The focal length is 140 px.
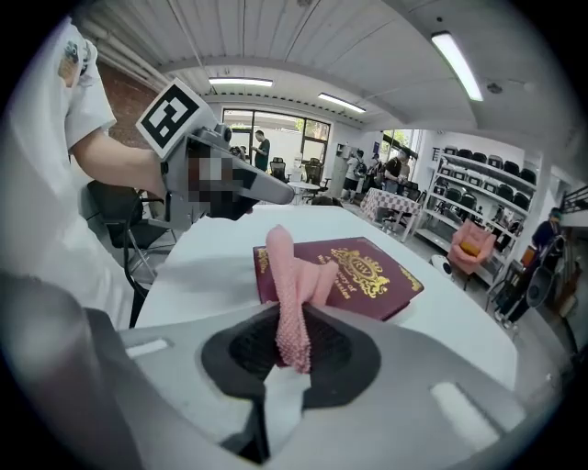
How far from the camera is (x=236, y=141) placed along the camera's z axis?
379.4cm

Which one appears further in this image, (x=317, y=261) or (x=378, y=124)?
(x=378, y=124)

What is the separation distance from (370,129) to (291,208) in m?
5.622

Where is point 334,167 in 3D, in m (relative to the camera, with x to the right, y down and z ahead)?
(1.405, -2.322, 4.471)

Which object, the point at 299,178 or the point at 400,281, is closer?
the point at 400,281

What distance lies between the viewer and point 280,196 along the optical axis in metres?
0.161

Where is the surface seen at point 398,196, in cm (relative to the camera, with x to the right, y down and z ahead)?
(180.0, -64.4, 203.9)

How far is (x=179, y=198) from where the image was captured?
13.0cm

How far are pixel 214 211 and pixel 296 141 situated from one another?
17.073 ft

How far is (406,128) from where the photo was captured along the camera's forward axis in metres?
2.733

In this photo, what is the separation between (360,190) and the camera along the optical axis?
16.675ft

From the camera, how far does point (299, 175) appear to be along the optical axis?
13.983 feet

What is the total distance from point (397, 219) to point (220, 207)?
11.209ft

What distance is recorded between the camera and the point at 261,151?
3.281m

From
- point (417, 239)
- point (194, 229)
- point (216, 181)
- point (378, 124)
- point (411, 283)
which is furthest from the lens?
point (378, 124)

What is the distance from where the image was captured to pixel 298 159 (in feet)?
13.574

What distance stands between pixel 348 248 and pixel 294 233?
0.612 ft

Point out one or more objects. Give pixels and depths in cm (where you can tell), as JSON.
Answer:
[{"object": "cloth", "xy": [292, 294]}, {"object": "book", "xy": [367, 275], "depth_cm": 17.9}]
